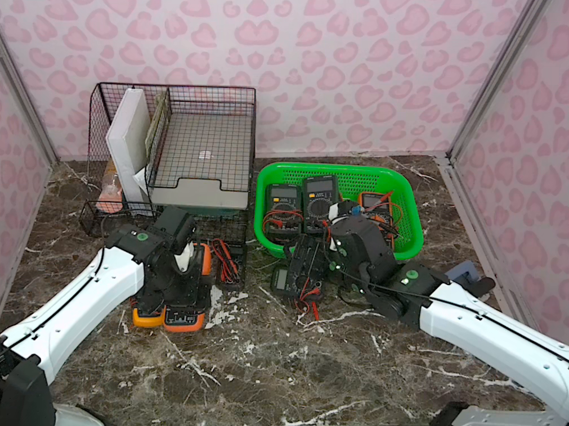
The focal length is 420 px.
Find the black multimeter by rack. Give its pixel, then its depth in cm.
(229, 265), 95.3 cm
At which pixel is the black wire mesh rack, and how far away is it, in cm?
(182, 157), 107.3 cm
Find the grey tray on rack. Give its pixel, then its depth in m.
(200, 162), 1.053 m
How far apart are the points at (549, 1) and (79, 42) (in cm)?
103.8
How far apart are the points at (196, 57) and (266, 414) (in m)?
0.80
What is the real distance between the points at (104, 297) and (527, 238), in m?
0.98
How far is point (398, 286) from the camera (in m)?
0.57
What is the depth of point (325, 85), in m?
1.09
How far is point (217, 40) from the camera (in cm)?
100.0
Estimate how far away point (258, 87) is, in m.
1.09
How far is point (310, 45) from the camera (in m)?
1.01
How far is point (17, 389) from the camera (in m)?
0.41
